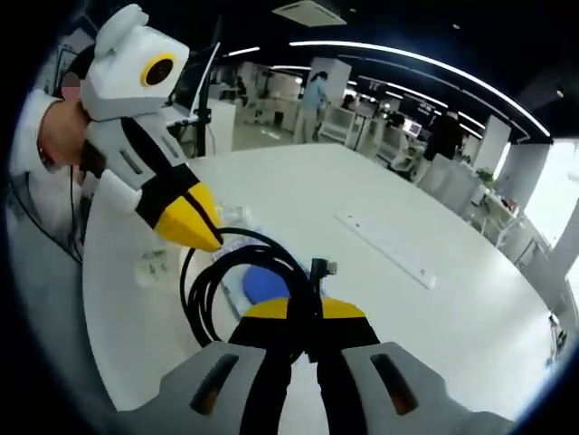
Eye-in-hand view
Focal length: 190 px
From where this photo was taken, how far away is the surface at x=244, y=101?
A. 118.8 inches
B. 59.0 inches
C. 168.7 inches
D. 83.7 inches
C
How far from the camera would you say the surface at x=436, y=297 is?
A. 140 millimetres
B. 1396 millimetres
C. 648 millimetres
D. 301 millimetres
D
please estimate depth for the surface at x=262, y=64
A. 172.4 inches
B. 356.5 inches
A
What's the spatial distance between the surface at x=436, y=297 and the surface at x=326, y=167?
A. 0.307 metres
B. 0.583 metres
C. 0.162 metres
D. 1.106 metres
B
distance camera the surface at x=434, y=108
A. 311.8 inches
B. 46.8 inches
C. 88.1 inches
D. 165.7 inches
C
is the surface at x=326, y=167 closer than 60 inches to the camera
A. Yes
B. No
A
